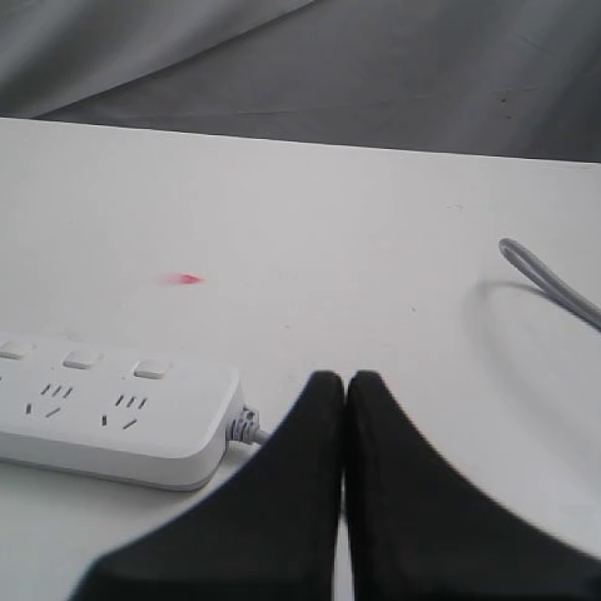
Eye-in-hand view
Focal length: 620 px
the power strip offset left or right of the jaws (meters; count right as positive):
-0.112
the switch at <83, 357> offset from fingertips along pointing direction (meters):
0.215
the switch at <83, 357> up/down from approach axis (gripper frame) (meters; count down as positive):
0.094
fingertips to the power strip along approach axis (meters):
0.173
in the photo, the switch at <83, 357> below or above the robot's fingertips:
above
